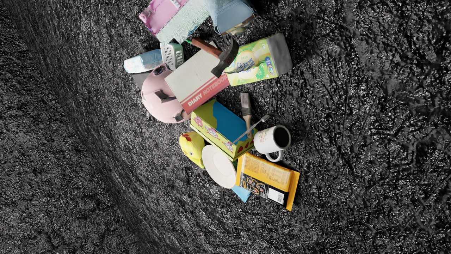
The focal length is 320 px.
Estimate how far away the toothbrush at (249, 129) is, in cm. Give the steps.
Opposite edges: (231, 144), (268, 114)
Physical size across the line of sight ≈ 14.2 cm
Size in the image = √((268 − 231)² + (144 − 114)²) = 48 px
Distance = focal length × physical size / size in the image = 320 × 14.2 / 48 = 94.7 cm
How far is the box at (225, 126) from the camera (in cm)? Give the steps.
Opposite edges: (198, 107), (250, 150)
Physical size across the line of sight ≈ 23.2 cm
Size in the image = √((250 − 198)² + (150 − 107)²) = 67 px
Distance = focal length × physical size / size in the image = 320 × 23.2 / 67 = 110.8 cm
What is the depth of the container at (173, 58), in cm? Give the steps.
Opposite edges: (173, 42), (173, 70)
Physical size across the line of sight ≈ 10.5 cm
Size in the image = 70 − 42 = 28 px
Distance = focal length × physical size / size in the image = 320 × 10.5 / 28 = 120.0 cm
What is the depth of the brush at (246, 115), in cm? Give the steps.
Opposite edges: (244, 92), (250, 138)
Physical size across the line of sight ≈ 14.7 cm
Size in the image = √((250 − 244)² + (138 − 92)²) = 46 px
Distance = focal length × physical size / size in the image = 320 × 14.7 / 46 = 102.3 cm
